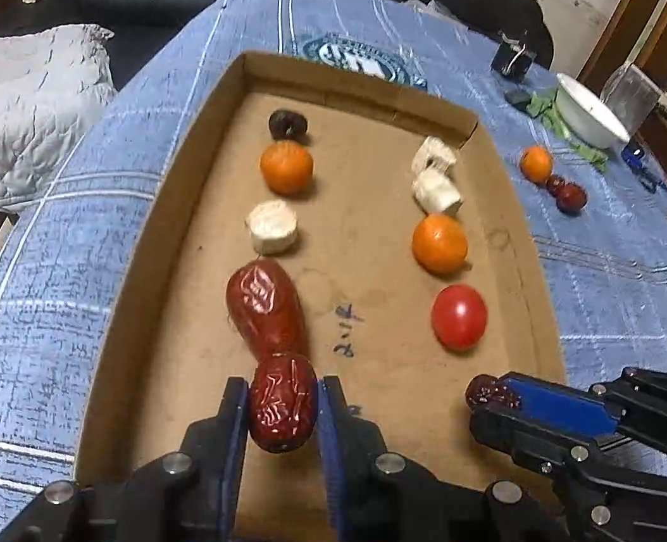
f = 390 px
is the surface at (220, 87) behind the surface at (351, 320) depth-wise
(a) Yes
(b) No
a
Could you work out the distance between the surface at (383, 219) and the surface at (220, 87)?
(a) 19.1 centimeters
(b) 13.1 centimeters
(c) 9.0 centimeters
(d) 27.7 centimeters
b
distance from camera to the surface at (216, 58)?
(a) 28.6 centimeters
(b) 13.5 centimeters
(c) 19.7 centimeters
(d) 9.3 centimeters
a
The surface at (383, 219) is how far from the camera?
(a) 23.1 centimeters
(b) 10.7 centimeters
a
